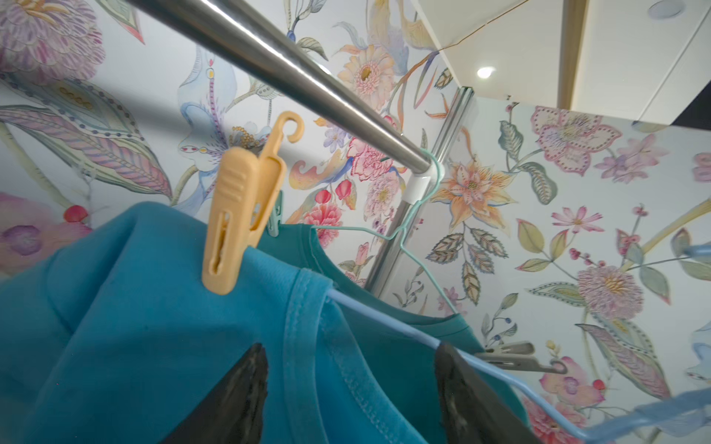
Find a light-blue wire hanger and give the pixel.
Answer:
(385, 319)

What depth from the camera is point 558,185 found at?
57.1cm

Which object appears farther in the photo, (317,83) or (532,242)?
(532,242)

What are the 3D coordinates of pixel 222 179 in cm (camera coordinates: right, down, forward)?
(-4.9, -1.3, 9.3)

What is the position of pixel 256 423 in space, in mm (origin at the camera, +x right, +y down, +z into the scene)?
(-33, 67, 86)

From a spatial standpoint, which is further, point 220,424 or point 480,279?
point 480,279

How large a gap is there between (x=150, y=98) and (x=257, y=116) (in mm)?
123

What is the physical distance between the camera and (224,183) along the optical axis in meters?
0.093

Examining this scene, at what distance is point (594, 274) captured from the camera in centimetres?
51.6

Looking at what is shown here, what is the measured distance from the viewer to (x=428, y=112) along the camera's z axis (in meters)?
0.655

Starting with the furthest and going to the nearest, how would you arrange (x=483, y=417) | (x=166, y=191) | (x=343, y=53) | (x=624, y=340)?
(x=624, y=340)
(x=343, y=53)
(x=166, y=191)
(x=483, y=417)

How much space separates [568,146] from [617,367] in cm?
43.1

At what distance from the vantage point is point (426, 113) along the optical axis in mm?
648

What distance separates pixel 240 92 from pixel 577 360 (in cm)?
77.5

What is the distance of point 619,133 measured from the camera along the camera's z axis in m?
0.520

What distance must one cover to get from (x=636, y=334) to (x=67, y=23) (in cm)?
90.3

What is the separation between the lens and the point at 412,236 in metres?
0.774

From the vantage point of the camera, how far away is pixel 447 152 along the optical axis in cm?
73.5
